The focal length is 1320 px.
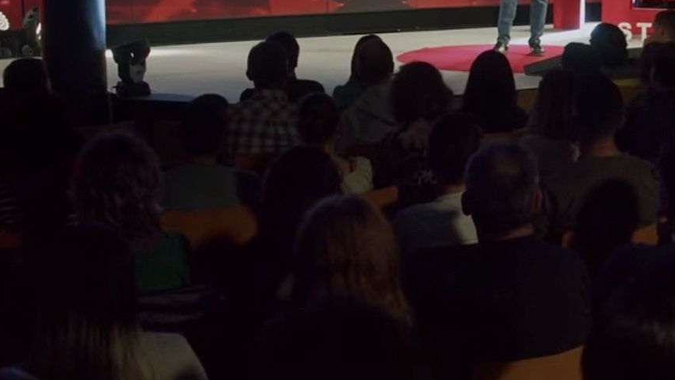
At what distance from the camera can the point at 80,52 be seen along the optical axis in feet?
27.1

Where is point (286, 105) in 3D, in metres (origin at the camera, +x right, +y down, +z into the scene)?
(-0.19, -0.32, 5.07)

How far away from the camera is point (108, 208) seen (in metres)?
3.17

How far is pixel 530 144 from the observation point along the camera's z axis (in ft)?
13.5

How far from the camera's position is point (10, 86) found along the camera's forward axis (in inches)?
222

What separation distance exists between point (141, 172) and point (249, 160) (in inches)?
63.8

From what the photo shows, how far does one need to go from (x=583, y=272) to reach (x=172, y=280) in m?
0.97

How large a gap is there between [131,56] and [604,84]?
439 cm

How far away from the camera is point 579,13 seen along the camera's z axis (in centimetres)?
1219

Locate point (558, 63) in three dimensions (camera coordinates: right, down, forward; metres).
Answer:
(1.51, -0.87, 8.91)

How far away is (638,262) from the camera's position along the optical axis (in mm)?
3139

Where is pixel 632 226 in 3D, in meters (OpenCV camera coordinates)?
(0.89, 0.11, 3.92)

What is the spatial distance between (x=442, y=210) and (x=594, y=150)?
0.78 metres

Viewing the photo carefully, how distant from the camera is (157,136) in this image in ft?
20.2

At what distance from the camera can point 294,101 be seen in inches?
235

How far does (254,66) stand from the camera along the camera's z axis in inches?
201
